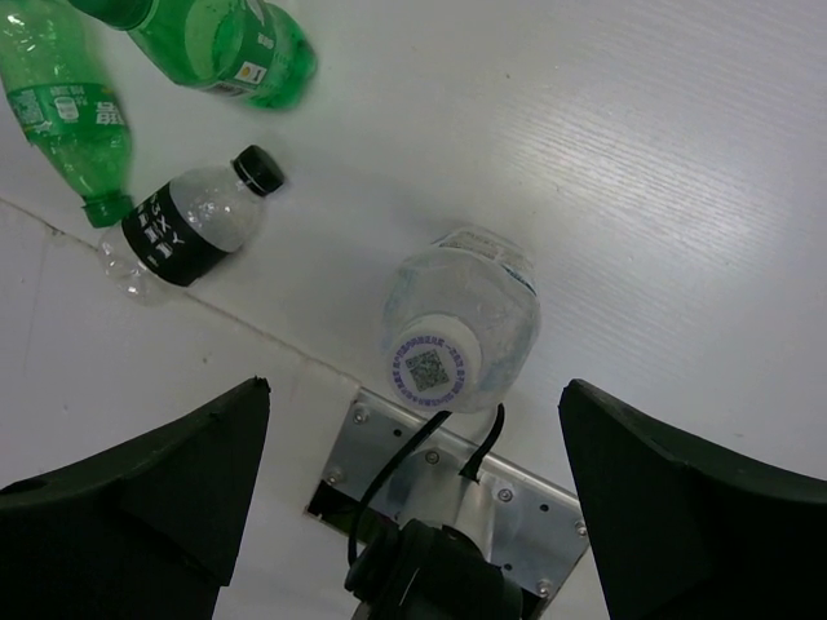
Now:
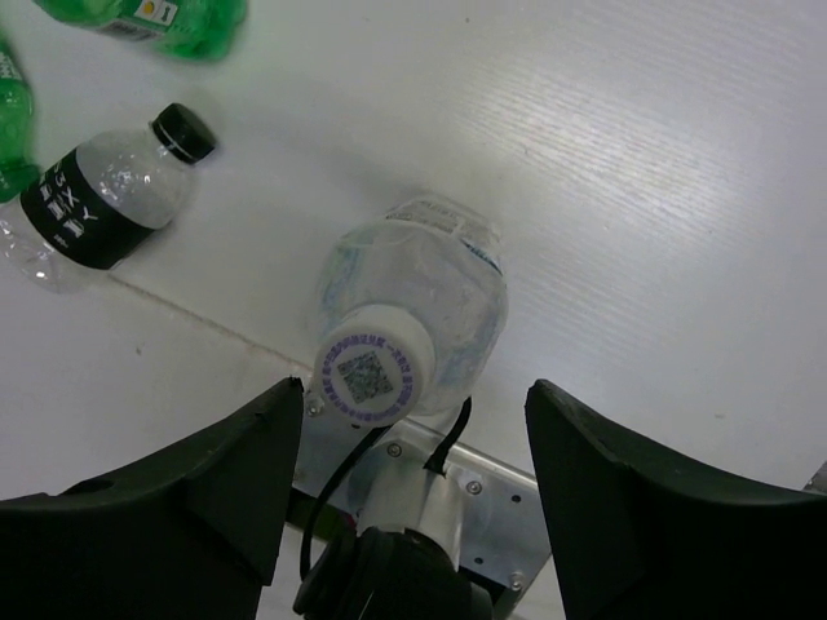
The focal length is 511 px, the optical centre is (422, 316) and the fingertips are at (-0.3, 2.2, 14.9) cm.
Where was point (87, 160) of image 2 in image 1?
[178, 193]
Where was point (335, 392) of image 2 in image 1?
[402, 381]
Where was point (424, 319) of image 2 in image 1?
[473, 327]
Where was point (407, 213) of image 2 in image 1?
[456, 242]
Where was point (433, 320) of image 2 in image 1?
[479, 329]
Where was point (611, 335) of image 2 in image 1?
[635, 356]
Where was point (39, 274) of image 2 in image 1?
[131, 289]
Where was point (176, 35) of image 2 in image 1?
[261, 90]
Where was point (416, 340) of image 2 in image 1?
[467, 342]
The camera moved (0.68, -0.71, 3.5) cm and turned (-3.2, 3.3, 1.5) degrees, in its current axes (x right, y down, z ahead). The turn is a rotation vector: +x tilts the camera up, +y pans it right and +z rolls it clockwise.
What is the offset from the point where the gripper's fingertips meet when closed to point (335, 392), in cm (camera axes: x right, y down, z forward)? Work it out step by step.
Match in image 1: (402, 381)
Lens distortion: small
Corrected for the turn = (402, 381) rotated by (3.2, -3.3, -1.5) degrees = (374, 353)
Shift in x = 374 - 335 = 39 px
Pixels from centre = 374 - 422 = -48 px
Depth = (focal length × move right - pixels from centre × move ahead) / shift = (511 × 0.68 - (-48) × 3.5) / 39 = (347.48 - (-168)) / 39 = 515.48 / 39 = 13.2 cm
Right of the camera = (x - centre x) × depth / focal length = (335 - 422) × 13.2 / 511 = -2.2 cm
Down from the camera = (y - centre y) × depth / focal length = (392 - 316) × 13.2 / 511 = 2.0 cm
From the fingertips = (right, down, depth) - fingertips = (-2.2, 2.0, 13.2) - (-0.3, 2.2, 14.9) = (-1.9, -0.2, -1.7) cm
Would the fingertips close on that exact spot? maybe
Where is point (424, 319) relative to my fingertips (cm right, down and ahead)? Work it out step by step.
Match in image 1: (473, 327)
Lens distortion: small
Corrected for the turn = (473, 327) rotated by (3.2, -3.3, -1.5) degrees = (443, 298)
Shift in y = 298 - 319 = -21 px
Pixels from centre = 298 - 316 = -18 px
Depth = (focal length × move down - pixels from centre × move ahead) / shift = (511 × (-0.71) - (-18) × 3.5) / (-21) = (-362.81 - (-63)) / (-21) = -299.81 / (-21) = 14.3 cm
Right of the camera = (x - centre x) × depth / focal length = (424 - 422) × 14.3 / 511 = 0.1 cm
Down from the camera = (y - centre y) × depth / focal length = (319 - 316) × 14.3 / 511 = 0.1 cm
From the fingertips = (right, down, depth) - fingertips = (0.1, 0.1, 14.3) - (-0.3, 2.2, 14.9) = (0.4, -2.1, -0.6) cm
Would the fingertips close on that exact spot? maybe
